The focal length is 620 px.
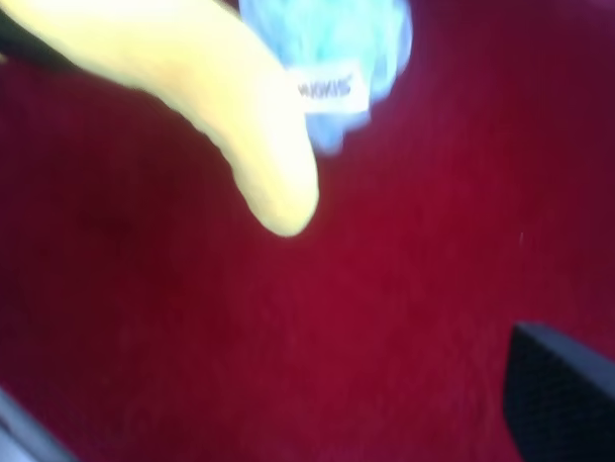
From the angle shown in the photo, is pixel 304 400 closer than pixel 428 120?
Yes

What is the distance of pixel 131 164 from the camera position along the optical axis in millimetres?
518

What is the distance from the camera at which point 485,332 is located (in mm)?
474

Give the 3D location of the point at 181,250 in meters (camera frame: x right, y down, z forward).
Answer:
(-0.101, 0.015, 0.496)

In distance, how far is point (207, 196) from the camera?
50.9cm

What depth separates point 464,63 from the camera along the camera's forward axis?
54.3cm

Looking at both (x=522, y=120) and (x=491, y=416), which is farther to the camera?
(x=522, y=120)

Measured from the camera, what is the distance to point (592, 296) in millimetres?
481

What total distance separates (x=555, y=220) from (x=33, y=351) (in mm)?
419

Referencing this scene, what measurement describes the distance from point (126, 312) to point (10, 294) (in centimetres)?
9.1

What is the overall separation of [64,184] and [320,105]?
219mm

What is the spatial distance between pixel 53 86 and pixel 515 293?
42.0 centimetres

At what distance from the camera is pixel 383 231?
499 millimetres

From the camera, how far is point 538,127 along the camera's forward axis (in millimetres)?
524

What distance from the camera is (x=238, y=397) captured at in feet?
1.505

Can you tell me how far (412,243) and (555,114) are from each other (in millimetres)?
168

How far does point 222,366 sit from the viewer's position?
0.466m

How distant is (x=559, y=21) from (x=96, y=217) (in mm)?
432

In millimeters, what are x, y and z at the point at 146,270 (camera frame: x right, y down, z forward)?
(-127, 31, 491)

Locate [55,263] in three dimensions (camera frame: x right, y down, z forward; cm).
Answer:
(-19.8, 2.6, 49.3)
